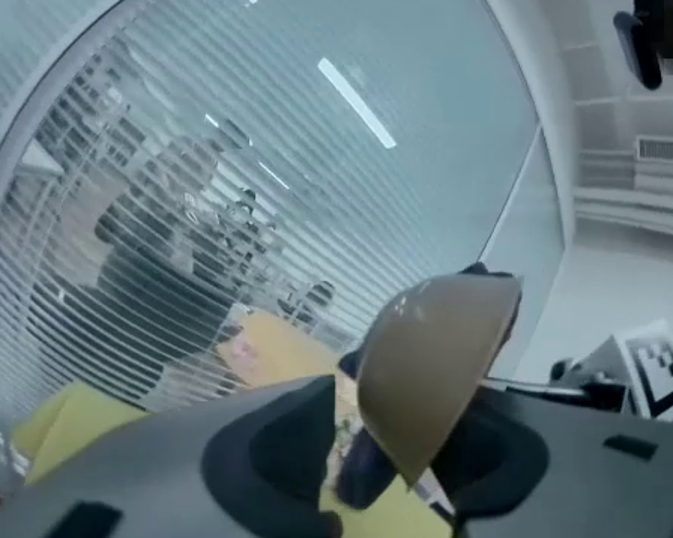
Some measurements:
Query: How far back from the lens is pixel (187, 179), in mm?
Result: 325 mm
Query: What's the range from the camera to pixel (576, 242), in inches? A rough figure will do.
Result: 48 in
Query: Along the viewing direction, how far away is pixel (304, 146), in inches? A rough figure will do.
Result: 15 in
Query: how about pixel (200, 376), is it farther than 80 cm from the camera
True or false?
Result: false
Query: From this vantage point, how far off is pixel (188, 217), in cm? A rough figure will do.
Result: 34 cm
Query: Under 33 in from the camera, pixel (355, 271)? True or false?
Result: true
